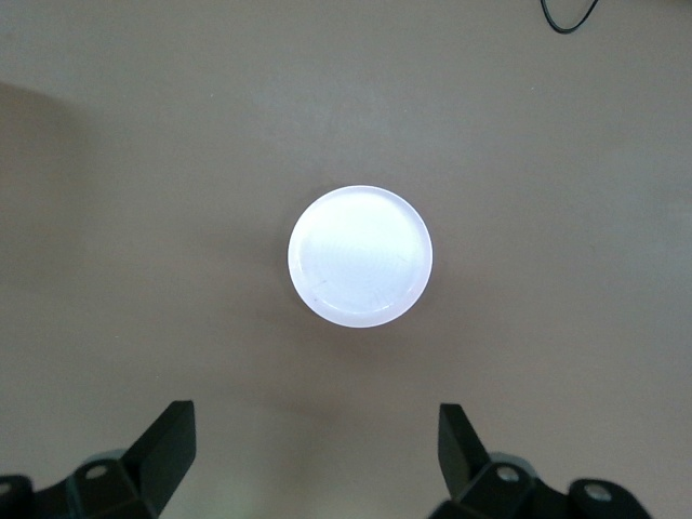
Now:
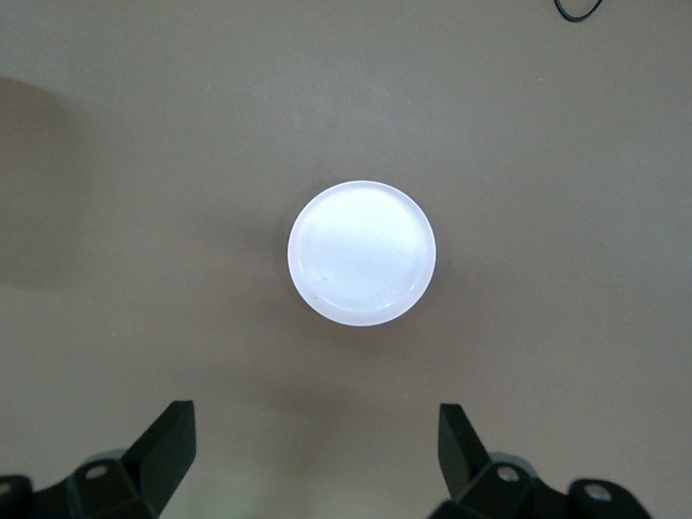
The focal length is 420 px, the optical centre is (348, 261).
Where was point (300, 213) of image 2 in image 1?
[300, 217]
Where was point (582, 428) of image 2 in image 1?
[578, 430]
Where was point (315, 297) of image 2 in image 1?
[314, 299]
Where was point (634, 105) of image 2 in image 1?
[623, 113]
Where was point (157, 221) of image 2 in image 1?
[160, 224]
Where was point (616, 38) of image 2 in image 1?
[605, 49]
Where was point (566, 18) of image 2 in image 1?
[556, 30]
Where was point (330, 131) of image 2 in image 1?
[329, 137]
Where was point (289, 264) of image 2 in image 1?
[289, 267]
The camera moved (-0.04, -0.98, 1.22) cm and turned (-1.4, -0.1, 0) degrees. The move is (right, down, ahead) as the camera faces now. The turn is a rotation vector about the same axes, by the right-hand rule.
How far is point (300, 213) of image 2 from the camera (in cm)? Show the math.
Same point in image 1: (300, 217)
Lens distortion: small
Without the rotation = (300, 217) rotated by (1.4, 0.1, 0) degrees = (301, 207)
Disparity in y = 207 - 213 = -6 px, too small to triangulate
Depth ≈ 51.8 cm
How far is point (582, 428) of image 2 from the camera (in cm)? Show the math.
Same point in image 1: (578, 430)
Lens distortion: small
Without the rotation = (578, 430) rotated by (1.4, 0.1, 0) degrees = (577, 418)
Disparity in y = 418 - 428 = -10 px
Pixels from centre = 418 - 261 = 157 px
Depth = (focal length × move down - pixels from centre × move ahead) / disparity = (420 × (-0.98) - 157 × 1.22) / (-10) = (-411.6 - 191.54) / (-10) = -603.14 / (-10) = 60.3 cm
